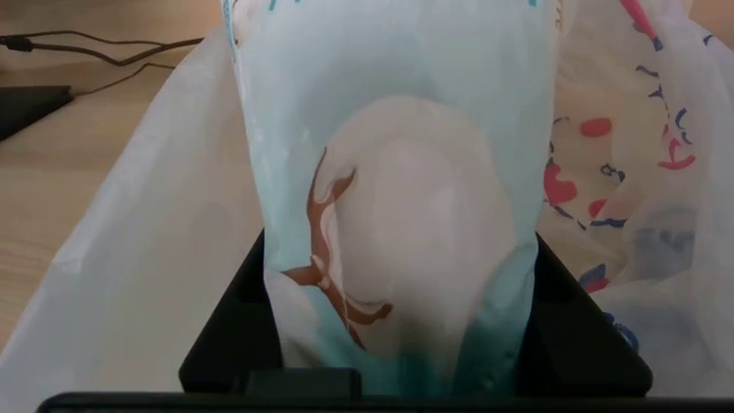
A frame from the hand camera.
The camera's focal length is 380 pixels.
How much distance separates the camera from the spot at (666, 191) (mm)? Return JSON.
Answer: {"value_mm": 151}
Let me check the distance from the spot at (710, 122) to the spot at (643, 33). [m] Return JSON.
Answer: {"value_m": 0.061}
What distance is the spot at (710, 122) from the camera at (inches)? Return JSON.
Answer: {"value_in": 6.3}
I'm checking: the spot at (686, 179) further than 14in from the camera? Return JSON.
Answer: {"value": false}
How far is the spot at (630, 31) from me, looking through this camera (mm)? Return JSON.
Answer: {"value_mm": 195}
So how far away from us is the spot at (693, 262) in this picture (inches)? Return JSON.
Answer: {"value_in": 5.0}
